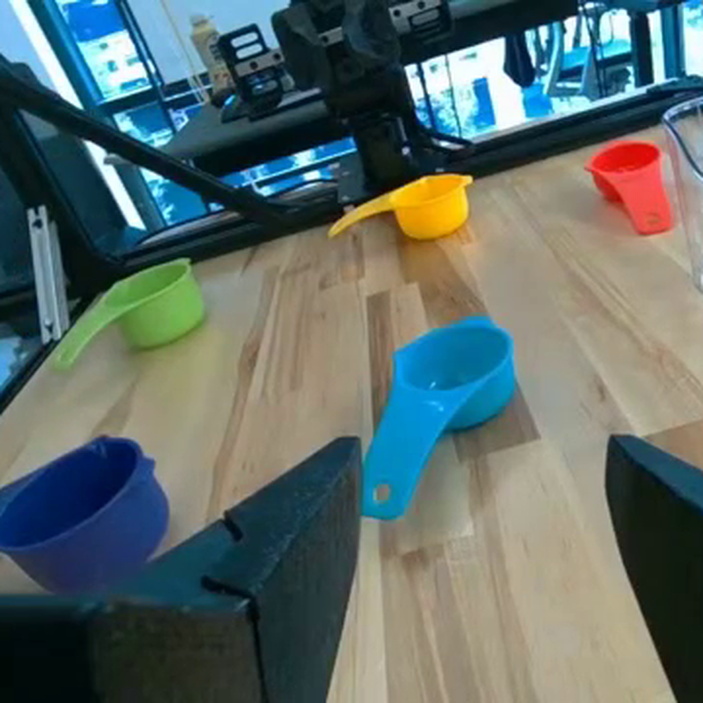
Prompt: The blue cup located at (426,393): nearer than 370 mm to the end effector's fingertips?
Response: Yes

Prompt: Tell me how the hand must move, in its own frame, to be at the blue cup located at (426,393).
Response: Left: 13 mm, down: 78 mm, forward: 201 mm

